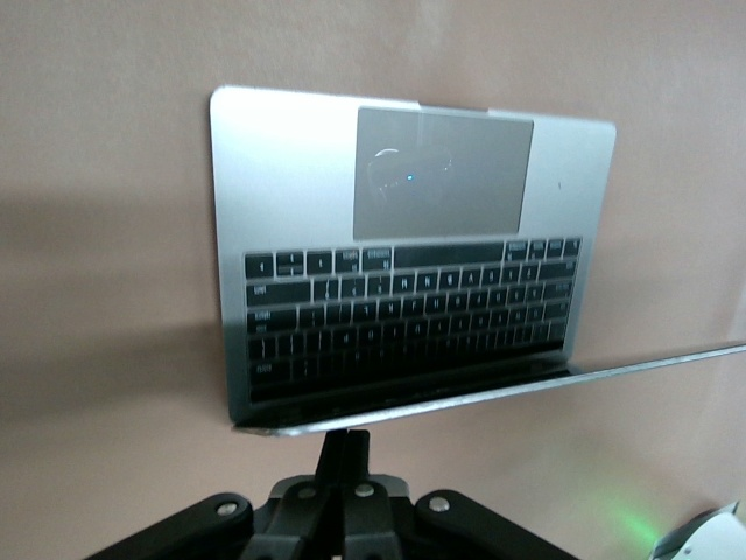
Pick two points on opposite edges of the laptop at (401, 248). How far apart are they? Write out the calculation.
Physical size ≈ 22.4 cm
Edges: (388, 414), (414, 102)
Size in the image = √((414 − 388)² + (414 − 102)²) = 313 px
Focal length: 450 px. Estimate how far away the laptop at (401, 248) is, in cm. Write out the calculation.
Distance = focal length × physical size / size in the image = 450 × 22.4 / 313 = 32.2 cm
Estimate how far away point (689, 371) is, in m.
0.52
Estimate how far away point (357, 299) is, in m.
0.32
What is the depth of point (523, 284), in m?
0.37
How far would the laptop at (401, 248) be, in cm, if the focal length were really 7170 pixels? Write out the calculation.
Distance = focal length × physical size / size in the image = 7170 × 22.4 / 313 = 513.1 cm
